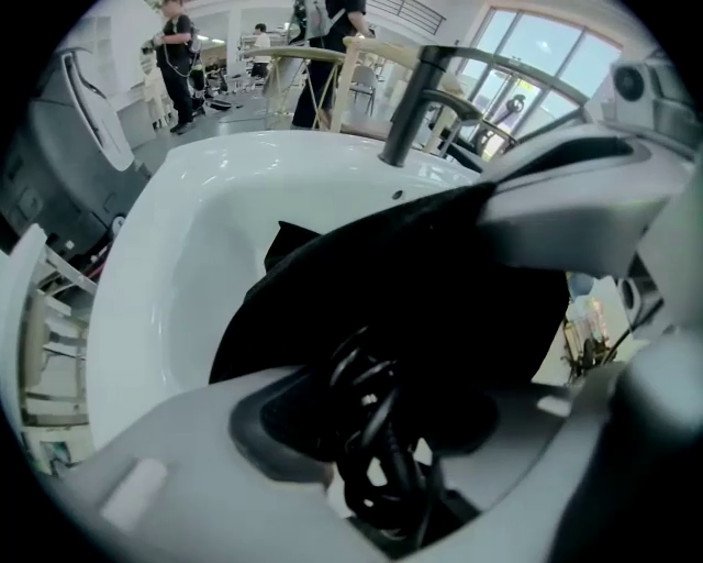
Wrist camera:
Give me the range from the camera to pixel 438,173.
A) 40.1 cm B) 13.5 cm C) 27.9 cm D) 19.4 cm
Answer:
C
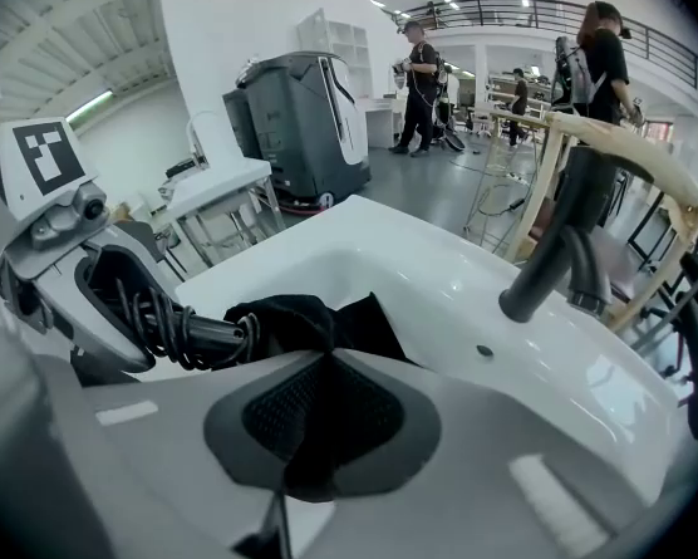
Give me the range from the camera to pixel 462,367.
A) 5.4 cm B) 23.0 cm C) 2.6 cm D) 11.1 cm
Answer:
B
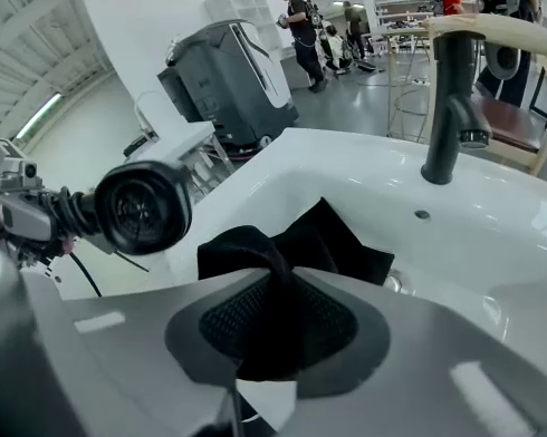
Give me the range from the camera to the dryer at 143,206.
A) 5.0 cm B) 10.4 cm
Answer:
B
